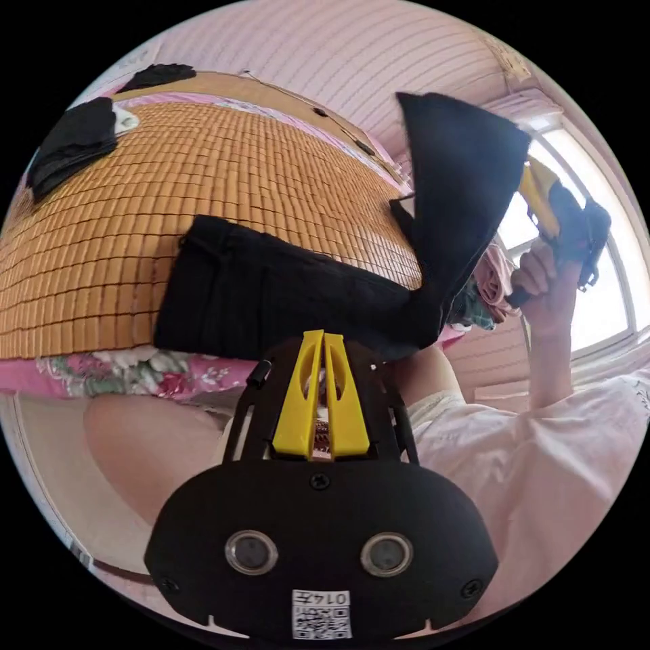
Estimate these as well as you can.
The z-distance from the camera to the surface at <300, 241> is 14.7 inches.
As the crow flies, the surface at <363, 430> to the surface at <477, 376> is 86.3 inches.
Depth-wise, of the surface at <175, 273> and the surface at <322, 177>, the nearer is the surface at <175, 273>.
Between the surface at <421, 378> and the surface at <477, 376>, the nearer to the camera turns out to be the surface at <421, 378>.
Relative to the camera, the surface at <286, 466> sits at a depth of 1.9 inches.
